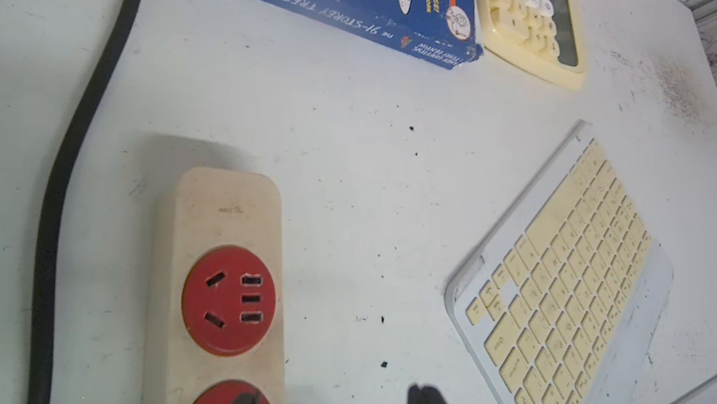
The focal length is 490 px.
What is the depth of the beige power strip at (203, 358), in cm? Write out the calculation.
True span ≈ 5.0 cm
Endpoints: (145, 358), (283, 358)
Apparent span = 283 - 145 = 138 px
Distance = focal length × true span / apparent span = 490 × 5.0 / 138 = 17.8 cm
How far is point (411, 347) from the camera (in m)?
0.26
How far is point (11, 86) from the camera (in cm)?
19.0
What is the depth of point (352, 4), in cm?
27.7
